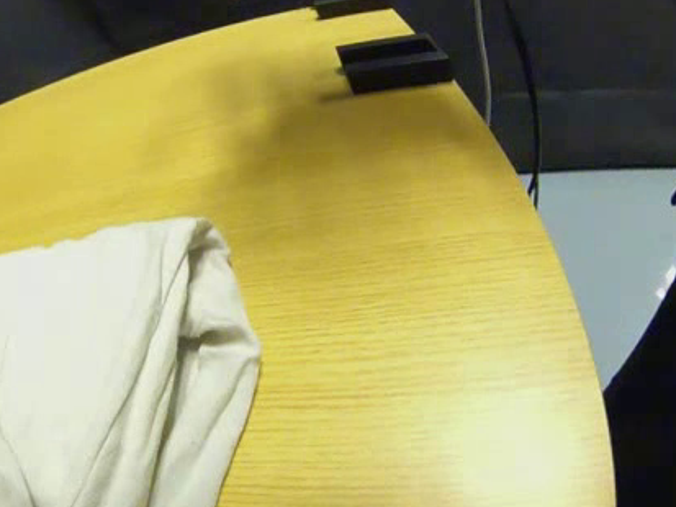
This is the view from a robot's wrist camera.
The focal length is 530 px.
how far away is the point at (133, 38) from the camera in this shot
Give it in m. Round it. roughly 0.78 m
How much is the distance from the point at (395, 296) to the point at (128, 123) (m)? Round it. roughly 0.27 m
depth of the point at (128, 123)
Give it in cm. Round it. roughly 36 cm
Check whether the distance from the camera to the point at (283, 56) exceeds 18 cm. yes
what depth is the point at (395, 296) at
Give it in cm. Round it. roughly 19 cm
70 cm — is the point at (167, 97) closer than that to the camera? yes
